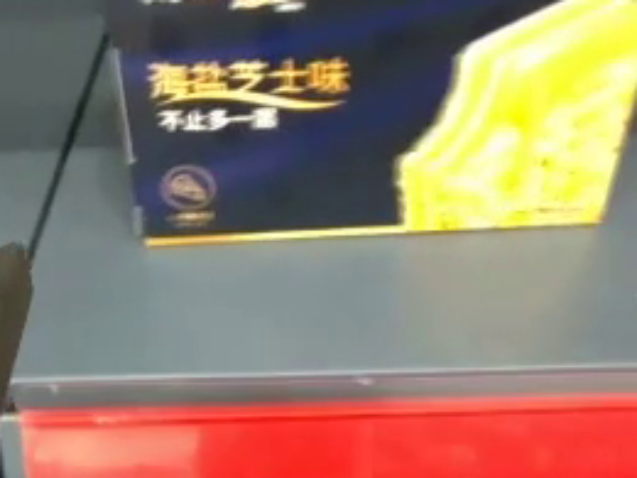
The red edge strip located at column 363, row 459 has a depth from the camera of 23.1 cm.
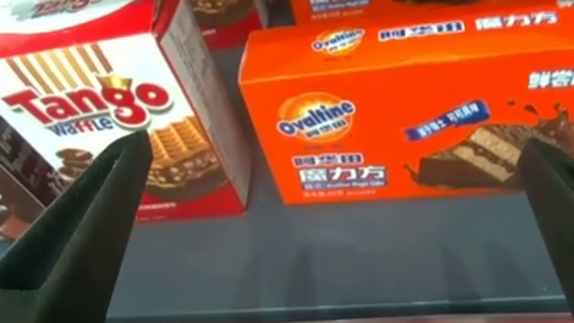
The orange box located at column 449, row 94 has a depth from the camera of 20.8 cm.
